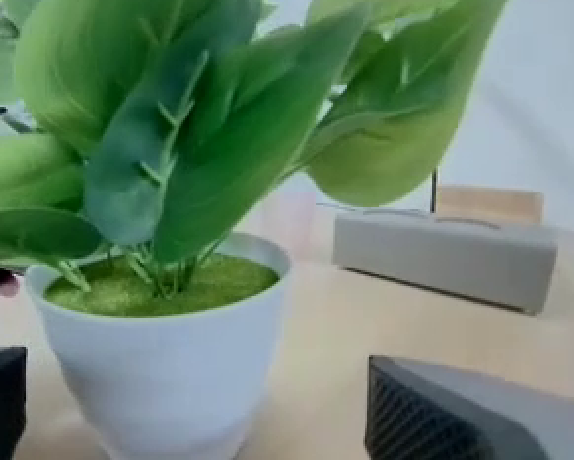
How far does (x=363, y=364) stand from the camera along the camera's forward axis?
19.6 cm

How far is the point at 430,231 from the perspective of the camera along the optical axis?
12.22 inches

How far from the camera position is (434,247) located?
1.014 feet

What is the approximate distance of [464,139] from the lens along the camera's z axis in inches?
29.26
